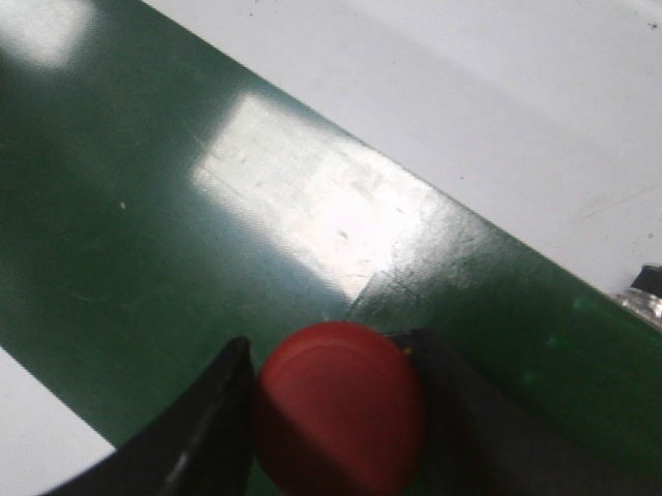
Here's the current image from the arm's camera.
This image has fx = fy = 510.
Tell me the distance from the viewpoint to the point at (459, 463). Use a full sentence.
The camera is separated from the point at (459, 463) by 3.2 in.
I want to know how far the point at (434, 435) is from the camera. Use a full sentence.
The point at (434, 435) has a depth from the camera of 3.8 in.
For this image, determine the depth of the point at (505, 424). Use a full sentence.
Relative to the camera, the point at (505, 424) sits at a depth of 3.0 in.
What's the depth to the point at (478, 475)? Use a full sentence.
The point at (478, 475) has a depth from the camera of 2.8 in.
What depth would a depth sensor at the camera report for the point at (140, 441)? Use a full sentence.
The point at (140, 441) sits 2.9 in from the camera.
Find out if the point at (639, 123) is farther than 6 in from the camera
yep
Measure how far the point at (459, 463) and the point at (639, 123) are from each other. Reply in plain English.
Straight-line distance, the point at (459, 463) to the point at (639, 123): 9.0 in.
